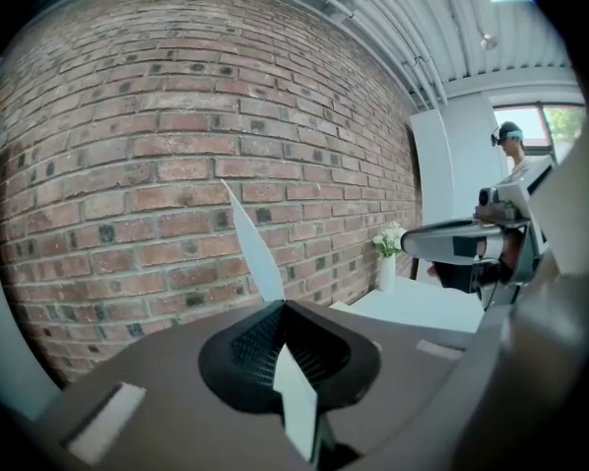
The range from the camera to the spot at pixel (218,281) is 12 in.
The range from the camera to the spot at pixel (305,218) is 17 in.
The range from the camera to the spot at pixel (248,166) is 13 in.
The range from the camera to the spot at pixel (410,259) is 43 in.
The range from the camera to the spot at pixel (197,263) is 11 in.
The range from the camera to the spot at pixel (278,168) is 14 in.
